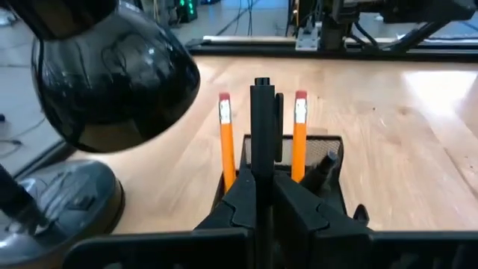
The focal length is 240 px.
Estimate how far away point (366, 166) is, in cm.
28.7
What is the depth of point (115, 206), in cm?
24.7
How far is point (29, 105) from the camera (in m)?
2.324
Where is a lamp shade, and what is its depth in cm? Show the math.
Pixel: (113, 71)
Endpoints: (34, 84), (178, 41)
Apparent span = sqrt((178 - 34)^2 + (84 - 41)^2) = 150 px
Physical span ≈ 10.6 cm
Depth = focal length * physical span / apparent span = 240 * 10.6 / 150 = 17.0 cm
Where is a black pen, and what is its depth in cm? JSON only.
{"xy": [261, 127], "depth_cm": 10.3}
